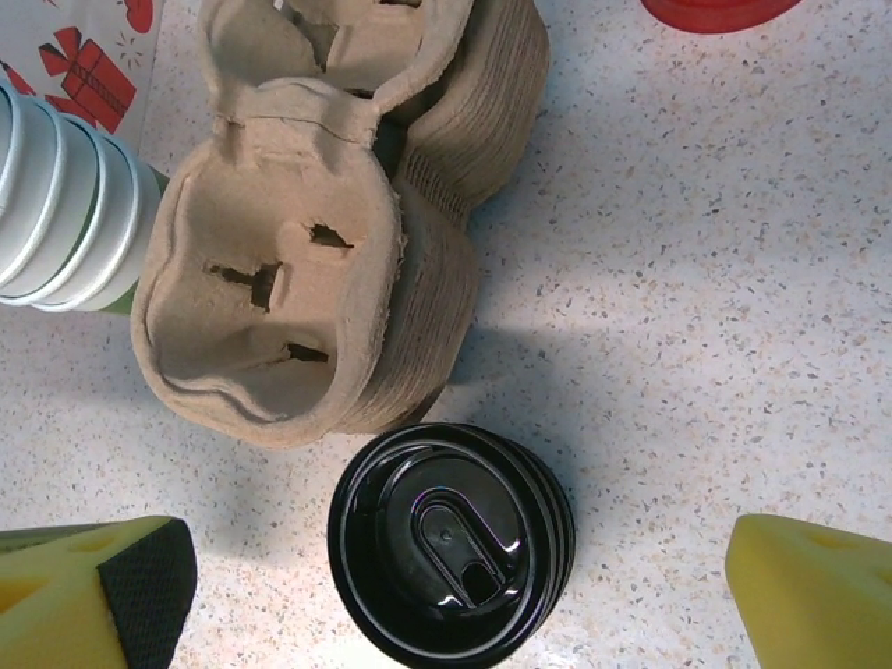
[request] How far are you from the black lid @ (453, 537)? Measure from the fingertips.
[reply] 12.7 cm
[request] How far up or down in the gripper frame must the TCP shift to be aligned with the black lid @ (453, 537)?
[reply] down 9.1 cm
